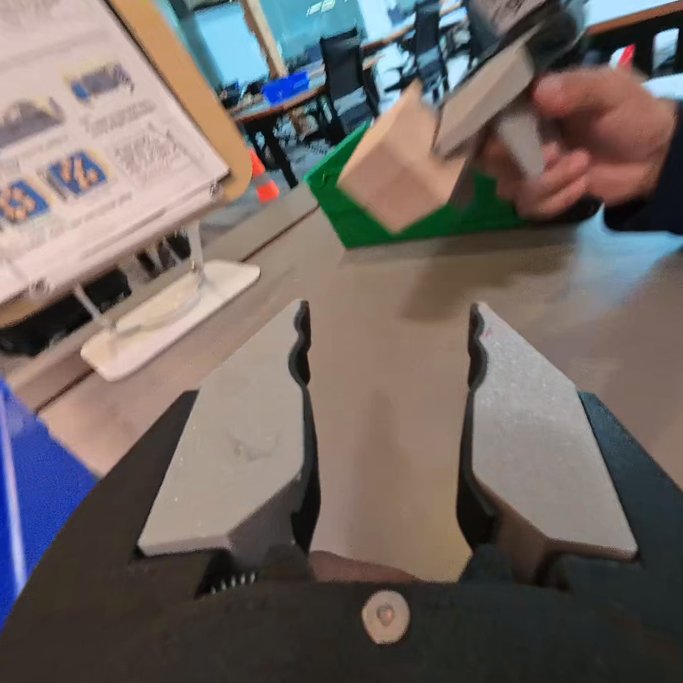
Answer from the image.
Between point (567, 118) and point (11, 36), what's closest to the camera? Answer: point (567, 118)
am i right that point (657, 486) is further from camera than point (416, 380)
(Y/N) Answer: N
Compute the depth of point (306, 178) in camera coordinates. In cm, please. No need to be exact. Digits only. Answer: 48
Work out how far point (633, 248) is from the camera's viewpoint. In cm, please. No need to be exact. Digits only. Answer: 31
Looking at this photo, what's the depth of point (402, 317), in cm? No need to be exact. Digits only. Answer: 36
